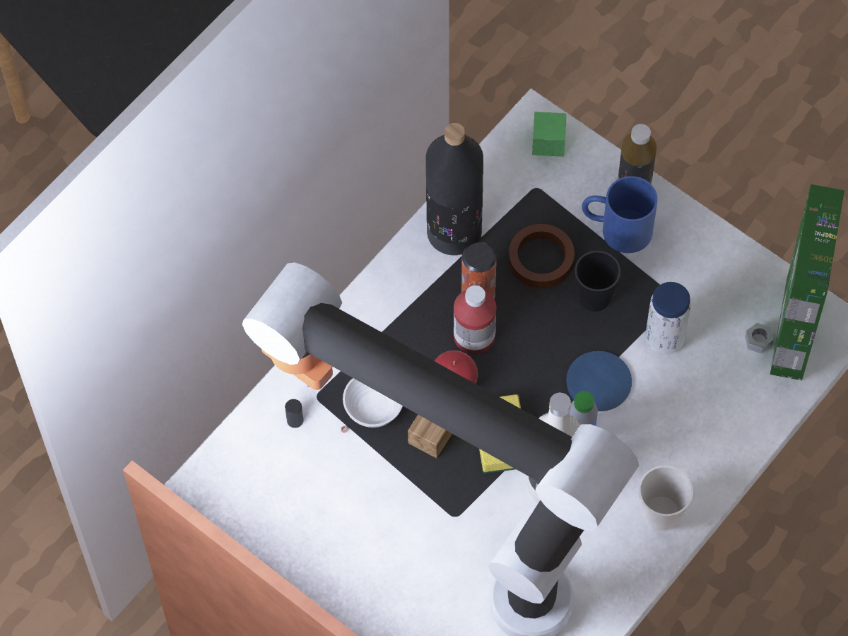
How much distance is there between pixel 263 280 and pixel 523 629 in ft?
2.747

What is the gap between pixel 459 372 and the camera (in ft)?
12.935

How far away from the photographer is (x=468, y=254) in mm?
3956

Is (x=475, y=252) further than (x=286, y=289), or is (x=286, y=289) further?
(x=475, y=252)

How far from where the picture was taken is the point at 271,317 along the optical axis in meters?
3.420

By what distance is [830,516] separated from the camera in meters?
4.767

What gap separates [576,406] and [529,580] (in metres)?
0.352

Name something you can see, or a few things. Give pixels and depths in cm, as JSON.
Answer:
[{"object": "nut", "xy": [762, 331], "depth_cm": 403.0}, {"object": "box", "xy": [807, 281], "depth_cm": 374.0}]

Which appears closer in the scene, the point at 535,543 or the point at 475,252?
the point at 535,543

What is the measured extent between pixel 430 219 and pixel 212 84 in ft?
1.686

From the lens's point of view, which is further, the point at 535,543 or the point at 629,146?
the point at 629,146

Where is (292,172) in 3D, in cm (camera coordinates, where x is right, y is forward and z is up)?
(-20.9, 412.3, 23.2)

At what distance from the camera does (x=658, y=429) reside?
3.969 metres

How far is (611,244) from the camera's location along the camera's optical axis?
4.101 m

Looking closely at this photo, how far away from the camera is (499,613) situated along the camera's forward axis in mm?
3801

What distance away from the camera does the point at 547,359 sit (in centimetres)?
402.4

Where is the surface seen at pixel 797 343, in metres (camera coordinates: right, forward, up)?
(0.563, 3.895, -0.038)

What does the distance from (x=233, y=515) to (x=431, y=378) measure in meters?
0.658
